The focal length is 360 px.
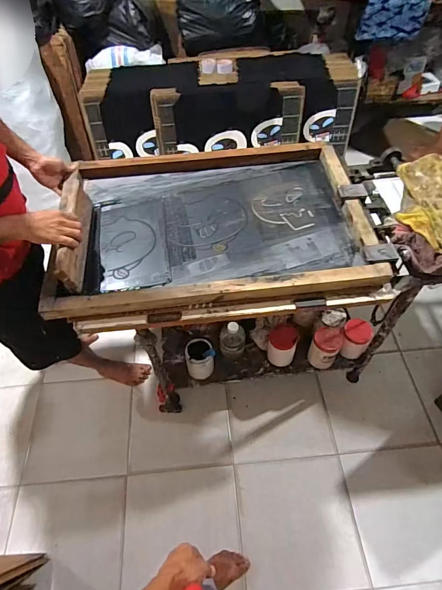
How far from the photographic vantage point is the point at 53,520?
1.28 meters

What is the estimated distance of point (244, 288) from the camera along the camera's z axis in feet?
2.88

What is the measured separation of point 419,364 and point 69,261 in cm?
151.5

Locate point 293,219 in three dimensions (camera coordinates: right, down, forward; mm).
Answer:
(214, -223, 1067)

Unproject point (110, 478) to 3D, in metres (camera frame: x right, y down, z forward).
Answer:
(-0.414, 0.687, 1.346)

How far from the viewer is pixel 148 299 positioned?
2.835 feet

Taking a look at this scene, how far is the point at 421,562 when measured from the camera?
1193 millimetres

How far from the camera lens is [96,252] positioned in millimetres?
996

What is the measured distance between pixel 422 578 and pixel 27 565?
126.6cm

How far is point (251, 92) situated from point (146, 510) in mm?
2049

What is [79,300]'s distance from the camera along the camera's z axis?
87.1 cm

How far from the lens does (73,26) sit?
2.08 meters

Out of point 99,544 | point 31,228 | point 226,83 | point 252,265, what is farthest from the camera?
point 226,83

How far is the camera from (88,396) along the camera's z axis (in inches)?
61.14

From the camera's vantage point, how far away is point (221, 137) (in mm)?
2104

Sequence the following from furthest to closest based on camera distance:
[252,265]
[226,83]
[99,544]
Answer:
[226,83]
[99,544]
[252,265]

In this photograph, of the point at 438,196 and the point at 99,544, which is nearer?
the point at 438,196

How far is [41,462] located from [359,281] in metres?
1.36

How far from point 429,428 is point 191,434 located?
37.65 inches

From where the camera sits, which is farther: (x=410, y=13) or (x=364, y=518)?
(x=410, y=13)

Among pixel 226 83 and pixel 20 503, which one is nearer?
pixel 20 503

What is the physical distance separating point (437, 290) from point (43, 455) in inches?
76.90

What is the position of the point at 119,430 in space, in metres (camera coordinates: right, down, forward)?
(-0.411, 0.550, 1.455)
